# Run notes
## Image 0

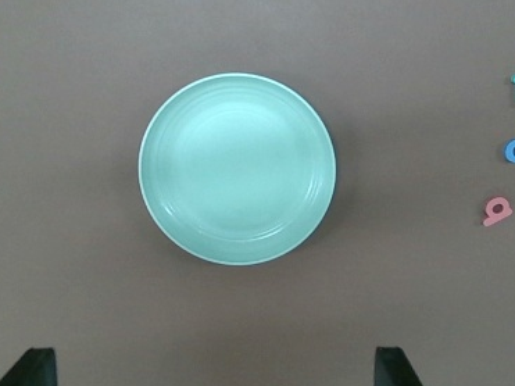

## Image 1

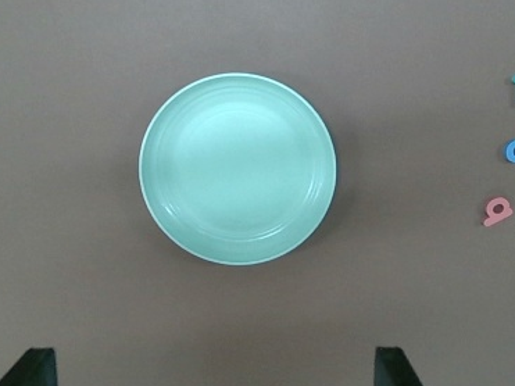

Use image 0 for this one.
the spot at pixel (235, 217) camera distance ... 573 mm.
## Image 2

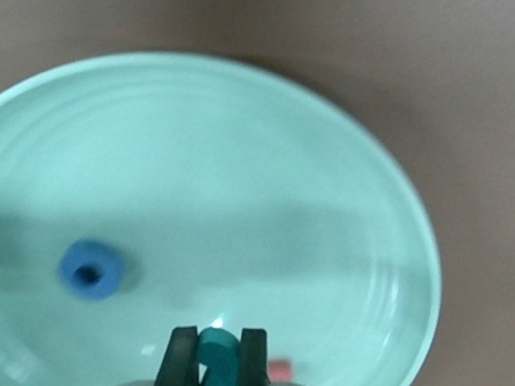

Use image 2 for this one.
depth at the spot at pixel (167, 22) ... 181 mm.
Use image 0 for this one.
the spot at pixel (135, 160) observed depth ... 565 mm.
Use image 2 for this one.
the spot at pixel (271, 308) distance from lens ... 231 mm.
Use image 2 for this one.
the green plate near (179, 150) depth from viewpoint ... 197 mm.
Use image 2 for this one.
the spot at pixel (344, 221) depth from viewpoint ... 208 mm.
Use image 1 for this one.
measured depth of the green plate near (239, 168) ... 560 mm.
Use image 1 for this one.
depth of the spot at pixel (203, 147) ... 555 mm.
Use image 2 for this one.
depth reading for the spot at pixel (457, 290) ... 232 mm.
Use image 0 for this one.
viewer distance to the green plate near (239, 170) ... 561 mm.
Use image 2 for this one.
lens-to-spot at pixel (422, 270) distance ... 198 mm.
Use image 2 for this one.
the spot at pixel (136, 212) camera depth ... 211 mm.
